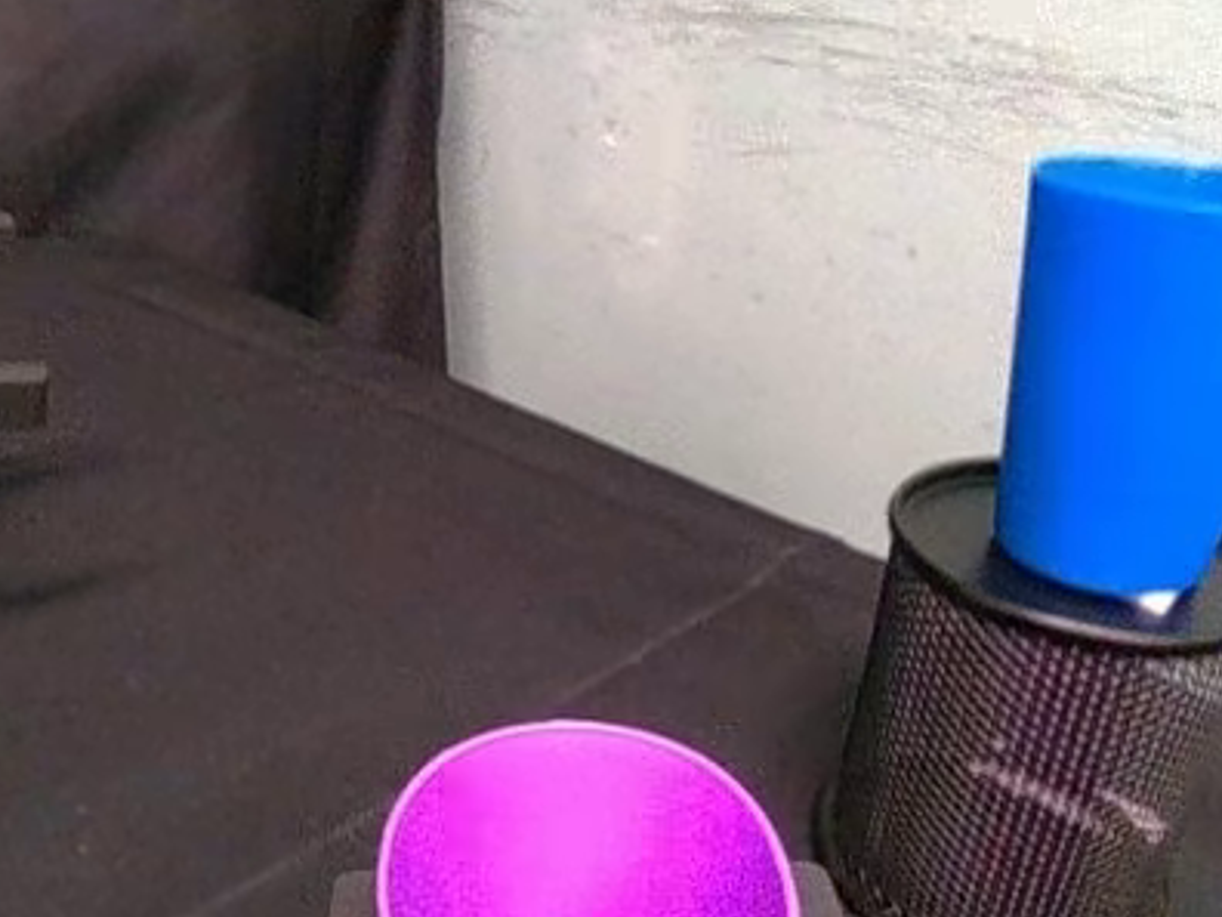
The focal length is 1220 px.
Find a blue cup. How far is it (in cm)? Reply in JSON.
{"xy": [1183, 285], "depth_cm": 21.9}
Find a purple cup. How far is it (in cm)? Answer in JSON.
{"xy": [587, 887], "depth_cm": 17.3}
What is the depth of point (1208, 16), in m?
0.558
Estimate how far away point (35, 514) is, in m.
0.468
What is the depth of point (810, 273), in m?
0.760
